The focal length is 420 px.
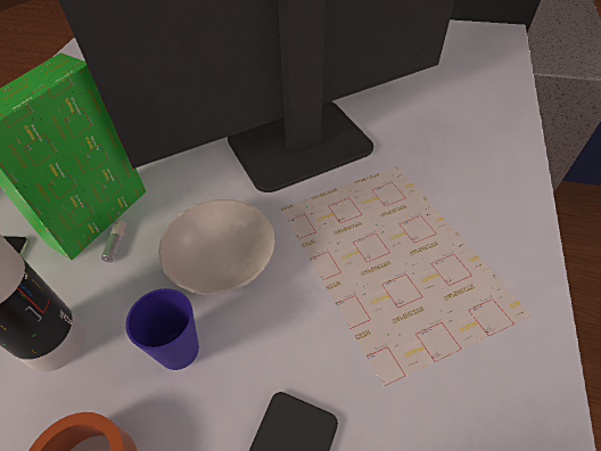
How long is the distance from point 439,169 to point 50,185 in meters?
0.575

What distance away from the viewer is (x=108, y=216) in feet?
2.066

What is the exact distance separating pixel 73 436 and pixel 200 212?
31.4cm

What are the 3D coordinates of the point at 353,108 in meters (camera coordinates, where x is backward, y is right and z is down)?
(-0.810, 0.100, -0.221)

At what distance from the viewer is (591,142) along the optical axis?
1547 mm

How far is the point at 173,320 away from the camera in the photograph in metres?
0.508

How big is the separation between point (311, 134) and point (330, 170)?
67 millimetres

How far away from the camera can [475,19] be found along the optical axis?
100.3 centimetres

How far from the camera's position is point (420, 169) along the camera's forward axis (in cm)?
70.4

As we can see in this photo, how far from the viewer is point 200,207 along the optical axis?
607mm

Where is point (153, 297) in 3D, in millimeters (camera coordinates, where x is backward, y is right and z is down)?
(-470, -167, 82)

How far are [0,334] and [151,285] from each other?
0.621 feet

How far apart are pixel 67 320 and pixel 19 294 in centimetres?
9.3

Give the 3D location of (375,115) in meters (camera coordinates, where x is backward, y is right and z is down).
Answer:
(-0.795, 0.138, -0.204)

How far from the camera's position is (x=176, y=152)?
0.631 meters

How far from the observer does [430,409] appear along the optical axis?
47.0cm

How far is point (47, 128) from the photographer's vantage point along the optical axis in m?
0.487
